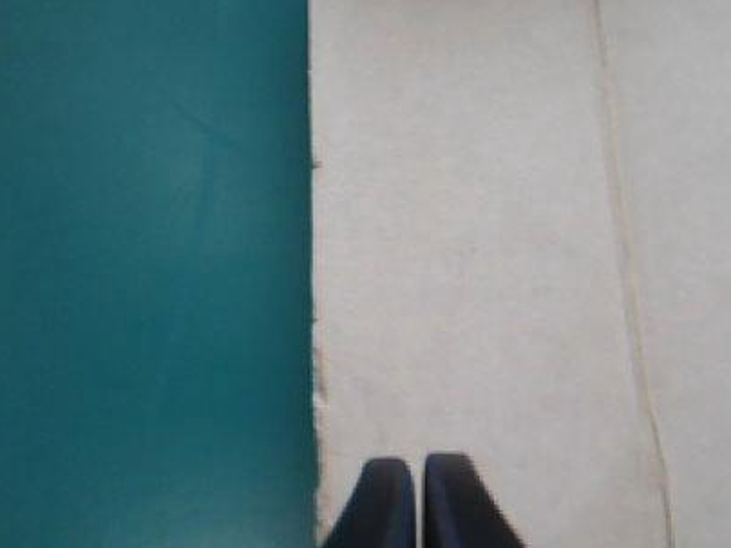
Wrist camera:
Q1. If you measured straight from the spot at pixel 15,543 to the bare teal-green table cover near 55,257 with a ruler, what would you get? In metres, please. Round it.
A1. 0.10m.

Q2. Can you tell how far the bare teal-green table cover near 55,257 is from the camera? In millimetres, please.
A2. 323mm.

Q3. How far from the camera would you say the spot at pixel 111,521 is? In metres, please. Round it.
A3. 0.29m.

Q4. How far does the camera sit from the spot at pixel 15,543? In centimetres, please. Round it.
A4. 29cm.

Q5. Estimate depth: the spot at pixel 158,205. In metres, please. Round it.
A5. 0.32m.

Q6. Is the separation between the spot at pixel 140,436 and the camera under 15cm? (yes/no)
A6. No.

